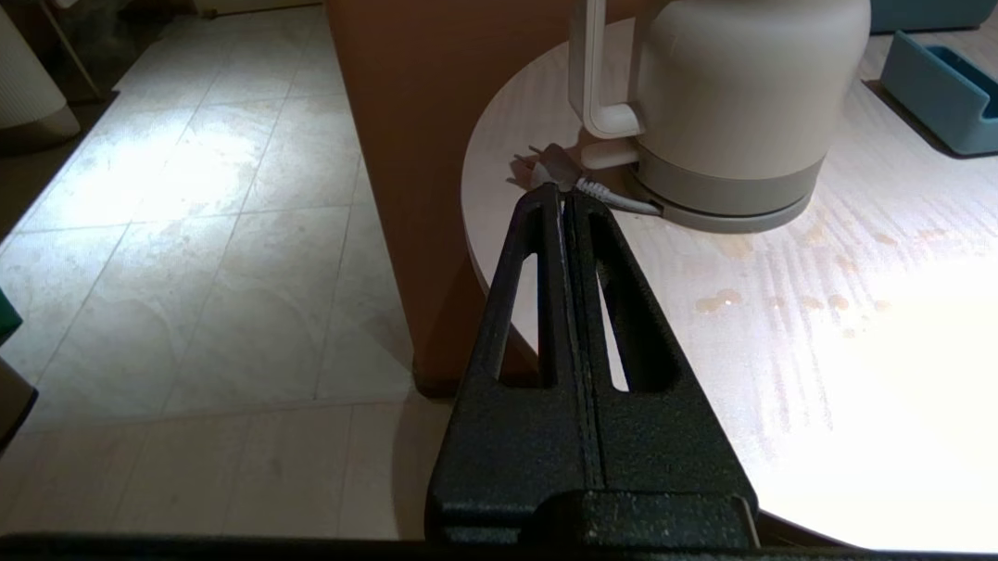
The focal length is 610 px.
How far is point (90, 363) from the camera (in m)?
1.390
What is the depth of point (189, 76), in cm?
238.7
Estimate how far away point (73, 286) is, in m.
1.575
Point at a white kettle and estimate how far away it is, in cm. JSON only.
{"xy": [751, 26], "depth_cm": 34.8}
